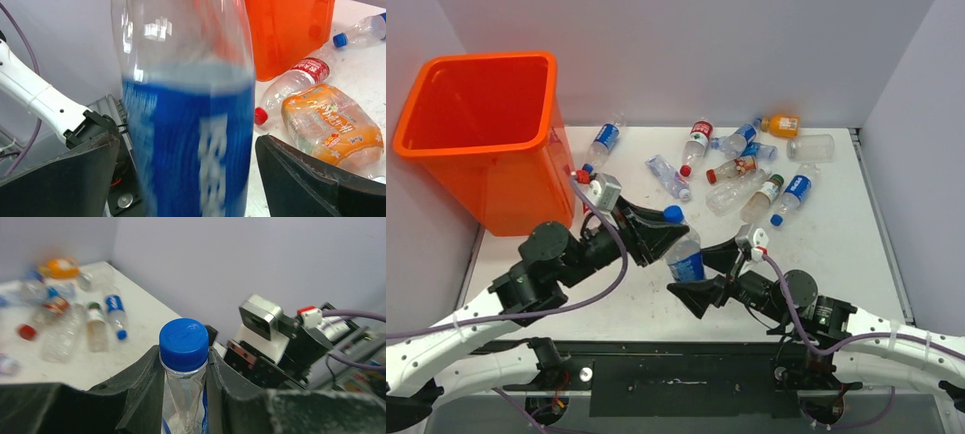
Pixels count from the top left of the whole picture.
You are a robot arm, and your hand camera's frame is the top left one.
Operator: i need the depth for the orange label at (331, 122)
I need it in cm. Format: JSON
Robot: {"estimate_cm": 39}
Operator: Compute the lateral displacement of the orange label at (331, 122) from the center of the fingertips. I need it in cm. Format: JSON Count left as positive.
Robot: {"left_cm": -22}
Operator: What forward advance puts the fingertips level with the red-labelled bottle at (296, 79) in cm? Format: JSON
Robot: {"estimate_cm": 29}
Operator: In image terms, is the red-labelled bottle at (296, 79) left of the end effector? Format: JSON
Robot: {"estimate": false}
